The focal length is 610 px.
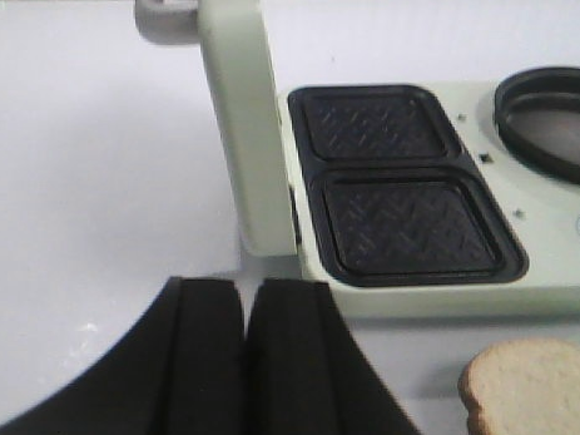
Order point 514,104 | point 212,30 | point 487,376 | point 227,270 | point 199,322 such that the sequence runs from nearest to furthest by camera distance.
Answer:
1. point 199,322
2. point 212,30
3. point 487,376
4. point 227,270
5. point 514,104

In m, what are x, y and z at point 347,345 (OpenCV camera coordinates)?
(0.009, 0.019, 0.096)

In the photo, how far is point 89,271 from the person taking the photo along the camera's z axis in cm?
47.2

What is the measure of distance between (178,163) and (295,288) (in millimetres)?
481

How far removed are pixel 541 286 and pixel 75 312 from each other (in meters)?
0.318

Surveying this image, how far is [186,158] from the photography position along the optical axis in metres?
0.583

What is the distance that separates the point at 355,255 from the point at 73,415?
1.179 feet

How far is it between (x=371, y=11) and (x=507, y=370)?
59.2 centimetres

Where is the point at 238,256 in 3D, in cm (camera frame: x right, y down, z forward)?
(-4.1, 3.1, 49.1)

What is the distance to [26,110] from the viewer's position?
24.79 inches

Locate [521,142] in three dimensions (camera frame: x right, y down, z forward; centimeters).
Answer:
(18.3, -6.0, 50.0)

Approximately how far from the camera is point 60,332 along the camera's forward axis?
430mm

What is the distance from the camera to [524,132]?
0.543m

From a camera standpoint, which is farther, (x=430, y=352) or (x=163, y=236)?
(x=163, y=236)

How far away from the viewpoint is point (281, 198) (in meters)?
0.331

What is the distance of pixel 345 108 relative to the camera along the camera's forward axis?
1.817ft

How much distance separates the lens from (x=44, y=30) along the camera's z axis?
76.5 cm

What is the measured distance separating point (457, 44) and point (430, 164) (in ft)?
1.140

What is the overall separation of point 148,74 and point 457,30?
1.335 feet

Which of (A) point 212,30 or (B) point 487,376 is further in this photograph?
(B) point 487,376

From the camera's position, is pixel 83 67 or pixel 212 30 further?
pixel 83 67

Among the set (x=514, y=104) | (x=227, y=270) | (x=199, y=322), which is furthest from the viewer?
(x=514, y=104)

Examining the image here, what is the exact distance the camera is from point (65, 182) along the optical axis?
54.9cm
